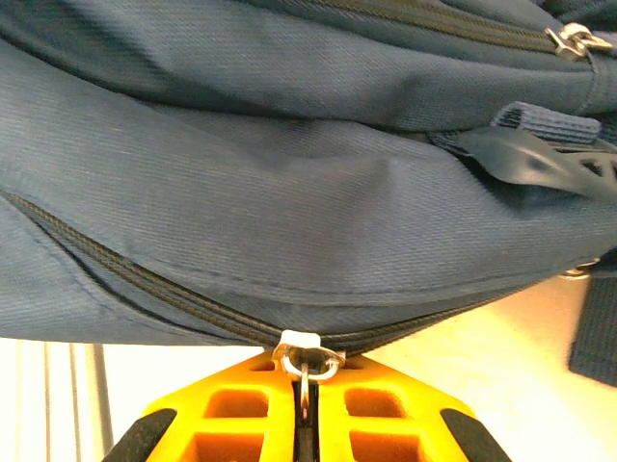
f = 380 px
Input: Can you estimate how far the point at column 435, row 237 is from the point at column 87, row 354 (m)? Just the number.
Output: 0.345
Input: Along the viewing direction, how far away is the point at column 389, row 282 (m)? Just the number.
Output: 0.076
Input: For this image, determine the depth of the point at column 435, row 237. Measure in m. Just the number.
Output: 0.080
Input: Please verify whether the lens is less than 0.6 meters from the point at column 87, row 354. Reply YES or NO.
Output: YES
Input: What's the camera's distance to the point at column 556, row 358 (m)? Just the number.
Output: 0.197
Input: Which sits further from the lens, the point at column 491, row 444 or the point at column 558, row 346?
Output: point at column 558, row 346
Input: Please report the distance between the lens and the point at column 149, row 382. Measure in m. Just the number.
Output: 0.289
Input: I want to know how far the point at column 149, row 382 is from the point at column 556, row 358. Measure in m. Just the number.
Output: 0.275
